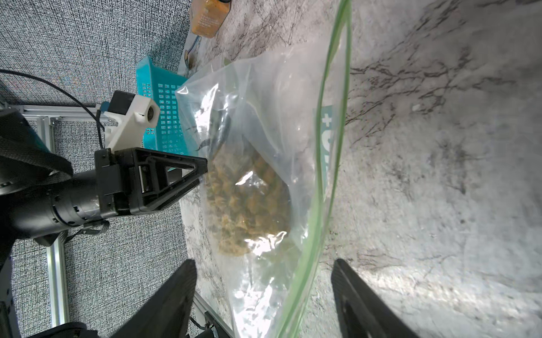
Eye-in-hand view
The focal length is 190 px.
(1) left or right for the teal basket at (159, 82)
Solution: Should be left.
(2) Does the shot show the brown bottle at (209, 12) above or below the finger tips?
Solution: In the shot, the brown bottle at (209, 12) is above the finger tips.
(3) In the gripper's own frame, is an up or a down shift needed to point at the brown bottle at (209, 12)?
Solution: It's up.
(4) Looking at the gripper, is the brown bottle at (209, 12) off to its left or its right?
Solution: Left!
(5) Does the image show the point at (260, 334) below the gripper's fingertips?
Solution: Yes.
